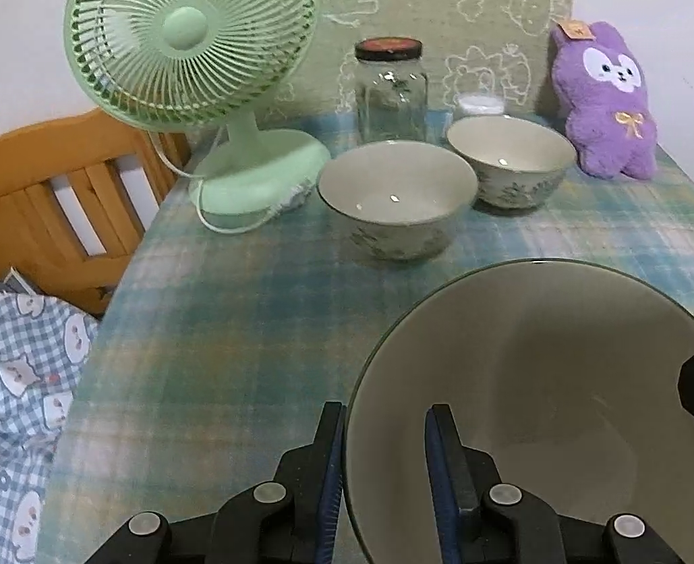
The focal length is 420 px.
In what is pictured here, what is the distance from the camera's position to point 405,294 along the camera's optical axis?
0.325 meters

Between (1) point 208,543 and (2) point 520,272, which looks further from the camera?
(2) point 520,272

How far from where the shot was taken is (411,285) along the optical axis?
331 millimetres

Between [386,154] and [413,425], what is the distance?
28.6 centimetres

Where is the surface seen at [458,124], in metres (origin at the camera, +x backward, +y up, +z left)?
(-0.387, 0.161, -0.110)

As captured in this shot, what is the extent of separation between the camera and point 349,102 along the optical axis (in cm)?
54.4

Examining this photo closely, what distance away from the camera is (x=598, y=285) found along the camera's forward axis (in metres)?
0.126

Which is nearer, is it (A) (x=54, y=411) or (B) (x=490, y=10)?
(B) (x=490, y=10)

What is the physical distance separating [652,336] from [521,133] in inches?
13.19

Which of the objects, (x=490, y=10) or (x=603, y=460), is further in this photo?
(x=490, y=10)

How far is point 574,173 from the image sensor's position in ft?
1.423

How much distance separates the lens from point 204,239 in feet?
1.325

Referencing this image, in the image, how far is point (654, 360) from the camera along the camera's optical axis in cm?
11.4

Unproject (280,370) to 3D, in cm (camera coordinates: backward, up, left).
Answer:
(-28.6, -6.2, 4.7)

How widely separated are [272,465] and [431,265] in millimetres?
205

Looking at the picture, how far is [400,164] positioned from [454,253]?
0.094m

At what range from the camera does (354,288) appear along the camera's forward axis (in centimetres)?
33.5

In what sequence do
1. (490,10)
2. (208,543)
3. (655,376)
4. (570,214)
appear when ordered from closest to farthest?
(208,543) < (655,376) < (570,214) < (490,10)

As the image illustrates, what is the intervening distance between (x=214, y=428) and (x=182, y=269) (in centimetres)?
17.5

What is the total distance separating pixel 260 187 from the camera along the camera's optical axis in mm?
428

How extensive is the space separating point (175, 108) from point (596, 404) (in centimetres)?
35.6

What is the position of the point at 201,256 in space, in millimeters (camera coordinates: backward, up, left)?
(-386, 26, 142)

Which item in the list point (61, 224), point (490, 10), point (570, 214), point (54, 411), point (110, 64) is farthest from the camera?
point (61, 224)
